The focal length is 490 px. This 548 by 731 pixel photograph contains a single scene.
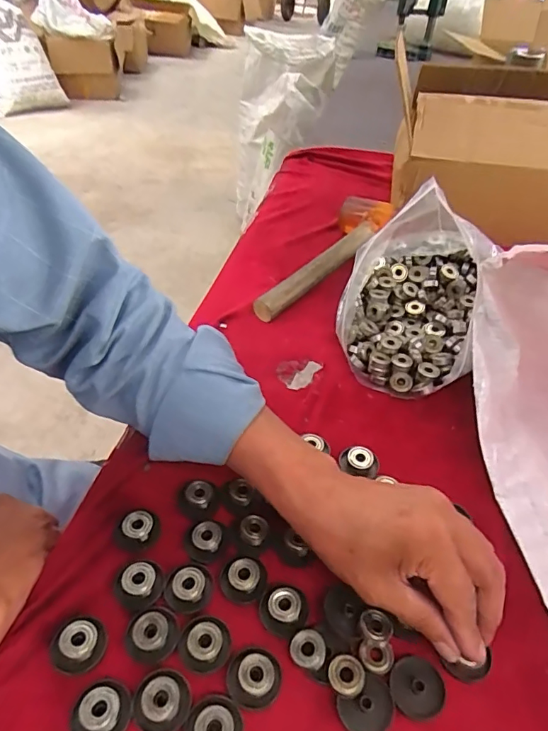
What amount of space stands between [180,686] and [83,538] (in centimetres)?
12.7

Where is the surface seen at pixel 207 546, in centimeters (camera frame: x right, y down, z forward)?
(-4.8, 13.0, 35.0)

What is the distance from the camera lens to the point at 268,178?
1586 mm

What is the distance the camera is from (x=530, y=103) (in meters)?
0.689

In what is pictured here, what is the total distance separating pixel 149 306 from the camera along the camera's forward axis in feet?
1.218

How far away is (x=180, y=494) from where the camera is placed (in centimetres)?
38.7

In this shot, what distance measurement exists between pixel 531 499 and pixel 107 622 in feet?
1.073

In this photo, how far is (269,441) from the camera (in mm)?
336

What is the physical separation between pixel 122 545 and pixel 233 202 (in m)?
2.396

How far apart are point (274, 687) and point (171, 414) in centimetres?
18.4

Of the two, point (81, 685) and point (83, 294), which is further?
point (83, 294)

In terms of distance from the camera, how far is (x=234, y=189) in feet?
8.630

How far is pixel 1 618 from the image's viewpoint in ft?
0.954

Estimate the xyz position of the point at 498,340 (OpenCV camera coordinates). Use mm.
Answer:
(215, -24, 466)

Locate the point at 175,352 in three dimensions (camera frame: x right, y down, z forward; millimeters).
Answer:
(-73, -10, 360)

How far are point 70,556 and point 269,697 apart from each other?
0.542 feet

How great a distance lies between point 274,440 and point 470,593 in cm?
14.9

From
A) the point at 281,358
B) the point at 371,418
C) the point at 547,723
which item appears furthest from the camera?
the point at 281,358

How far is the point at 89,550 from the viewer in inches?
13.82

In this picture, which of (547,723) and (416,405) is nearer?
(547,723)

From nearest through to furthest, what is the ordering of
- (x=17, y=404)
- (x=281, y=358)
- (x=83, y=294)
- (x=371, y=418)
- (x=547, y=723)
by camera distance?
(x=547, y=723)
(x=83, y=294)
(x=371, y=418)
(x=281, y=358)
(x=17, y=404)

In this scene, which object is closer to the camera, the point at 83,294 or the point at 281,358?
the point at 83,294

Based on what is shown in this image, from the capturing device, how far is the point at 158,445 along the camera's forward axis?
36.7 centimetres
